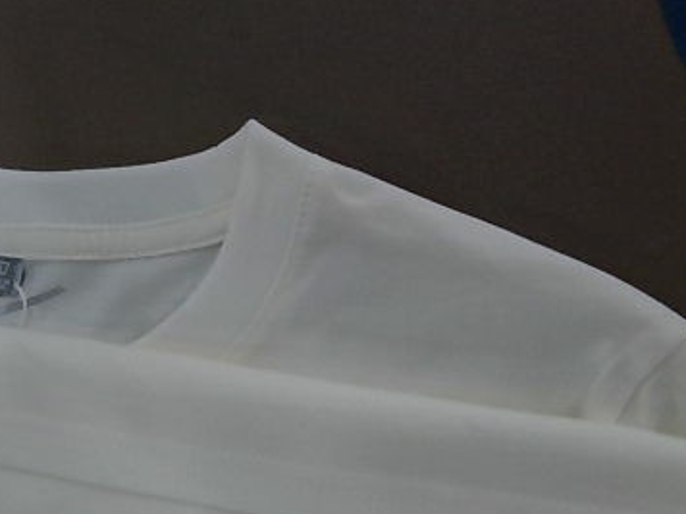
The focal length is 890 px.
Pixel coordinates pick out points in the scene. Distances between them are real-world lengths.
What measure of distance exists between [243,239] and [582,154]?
99 millimetres

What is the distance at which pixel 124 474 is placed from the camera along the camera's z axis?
10.78 inches

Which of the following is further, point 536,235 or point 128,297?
point 128,297

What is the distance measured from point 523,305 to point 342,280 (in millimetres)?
51

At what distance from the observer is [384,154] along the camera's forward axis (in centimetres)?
25.9

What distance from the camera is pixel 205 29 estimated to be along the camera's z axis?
268 mm

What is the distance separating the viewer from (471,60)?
0.828 ft

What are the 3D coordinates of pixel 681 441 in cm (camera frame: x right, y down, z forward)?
(8.6, 4.7, 23.2)

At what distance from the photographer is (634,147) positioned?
0.801 feet

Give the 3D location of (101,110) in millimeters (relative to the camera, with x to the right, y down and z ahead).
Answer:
(-76, -46, 275)

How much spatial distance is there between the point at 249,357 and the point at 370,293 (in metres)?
0.042

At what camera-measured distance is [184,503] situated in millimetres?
272

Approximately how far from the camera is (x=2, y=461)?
0.283m

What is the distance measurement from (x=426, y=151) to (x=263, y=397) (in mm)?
85

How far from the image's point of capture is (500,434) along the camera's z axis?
237 millimetres

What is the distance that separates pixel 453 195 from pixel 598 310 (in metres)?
0.051

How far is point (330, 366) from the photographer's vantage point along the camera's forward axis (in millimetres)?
263

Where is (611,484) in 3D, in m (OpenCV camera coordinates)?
(0.069, 0.058, 0.232)

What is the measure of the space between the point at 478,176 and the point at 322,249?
0.161 ft

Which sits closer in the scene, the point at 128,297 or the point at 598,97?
the point at 598,97
